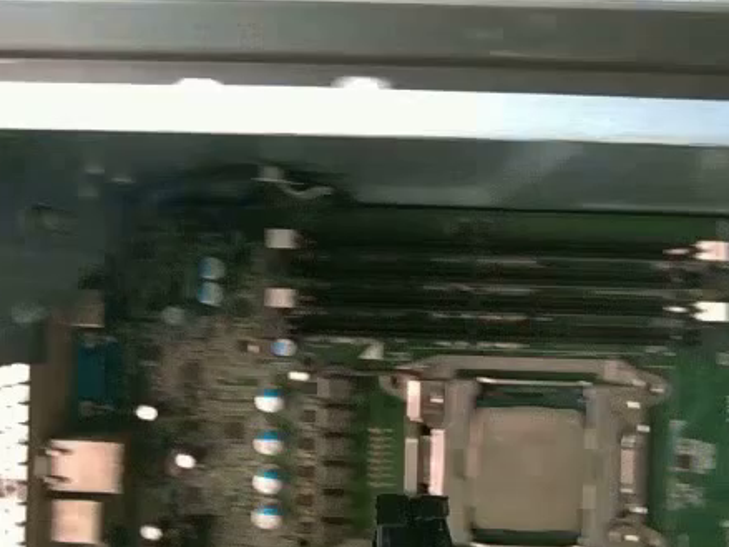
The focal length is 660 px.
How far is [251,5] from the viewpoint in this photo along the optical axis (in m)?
0.09

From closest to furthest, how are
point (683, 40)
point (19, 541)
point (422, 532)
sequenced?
point (683, 40), point (422, 532), point (19, 541)

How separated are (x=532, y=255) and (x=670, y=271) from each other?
0.166ft

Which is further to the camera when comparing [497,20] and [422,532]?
[422,532]

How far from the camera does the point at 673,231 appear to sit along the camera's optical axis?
239mm

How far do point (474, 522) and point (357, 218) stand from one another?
11.7cm

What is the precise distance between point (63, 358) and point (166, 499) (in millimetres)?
63

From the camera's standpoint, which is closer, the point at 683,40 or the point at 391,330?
the point at 683,40

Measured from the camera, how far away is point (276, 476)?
0.24 m

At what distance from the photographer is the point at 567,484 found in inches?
9.29

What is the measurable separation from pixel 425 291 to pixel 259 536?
0.352ft

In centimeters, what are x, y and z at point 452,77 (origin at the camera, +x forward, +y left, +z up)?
(9.3, -1.2, 2.8)

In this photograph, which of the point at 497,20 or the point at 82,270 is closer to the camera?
the point at 497,20

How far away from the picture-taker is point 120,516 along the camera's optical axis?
0.24 metres

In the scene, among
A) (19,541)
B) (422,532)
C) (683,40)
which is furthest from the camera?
(19,541)

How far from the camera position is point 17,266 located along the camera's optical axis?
7.78 inches

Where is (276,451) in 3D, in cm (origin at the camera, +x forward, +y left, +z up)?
(24.0, 3.2, -6.5)

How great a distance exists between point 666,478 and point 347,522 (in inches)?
4.60

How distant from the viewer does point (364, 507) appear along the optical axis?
238mm

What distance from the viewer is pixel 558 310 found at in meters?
0.24

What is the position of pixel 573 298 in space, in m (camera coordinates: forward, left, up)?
(0.238, -0.076, -0.009)

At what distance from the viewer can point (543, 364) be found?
23.8cm

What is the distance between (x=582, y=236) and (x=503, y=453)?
0.08 m
